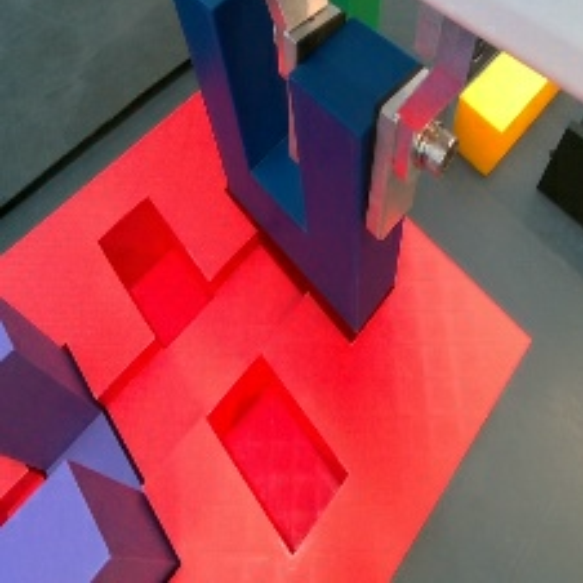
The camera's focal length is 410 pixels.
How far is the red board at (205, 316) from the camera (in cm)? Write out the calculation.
True size ≈ 23.1 cm
Opposite edges: (78, 193), (422, 525)
Size in pixels = sqrt((422 - 78)^2 + (525 - 193)^2) = 478 px
Depth = focal length * true size / size in pixels = 410 * 23.1 / 478 = 19.8 cm
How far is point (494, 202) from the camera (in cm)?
29.7
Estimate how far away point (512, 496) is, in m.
0.220
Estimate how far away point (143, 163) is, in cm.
24.9
